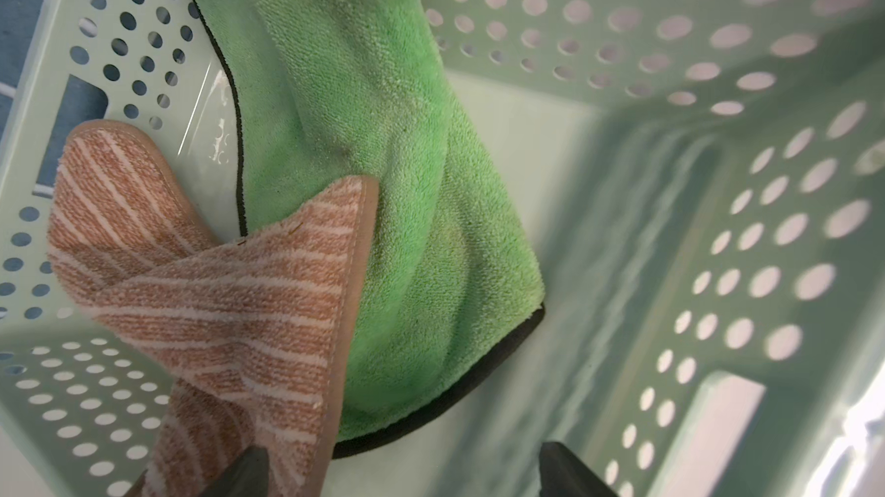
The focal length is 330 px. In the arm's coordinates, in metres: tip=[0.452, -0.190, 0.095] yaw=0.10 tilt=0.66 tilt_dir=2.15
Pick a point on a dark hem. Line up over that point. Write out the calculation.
Dark hem: at (482, 370)
Where the gripper would land: (451, 384)
Error right in the picture ≈ 0.014 m
Error up in the picture ≈ 0.008 m
Picture right, in the arm's axes = (cos(yaw), sin(yaw)) = (cos(0.10), sin(0.10)) = (0.995, 0.100)
Picture up, in the arm's axes = (-sin(yaw), cos(yaw)) = (-0.100, 0.995)
Move = error right * picture right + error up * picture up = 0.014 * (0.995, 0.100) + 0.008 * (-0.100, 0.995) = (0.013, 0.009) m
Target = tip + move = (0.452, -0.190) + (0.013, 0.009) = (0.465, -0.181) m
Length of the move = sqrt(0.013^2 + 0.009^2) = 0.016 m
Lined up already (within 0.02 m)? 0.016 < 0.02, so yes
